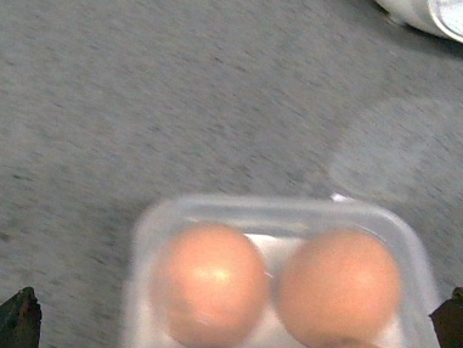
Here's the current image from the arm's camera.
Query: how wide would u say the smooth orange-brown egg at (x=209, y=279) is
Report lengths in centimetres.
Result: 3.6 cm
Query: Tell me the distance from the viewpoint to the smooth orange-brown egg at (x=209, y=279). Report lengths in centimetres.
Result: 14.6 cm
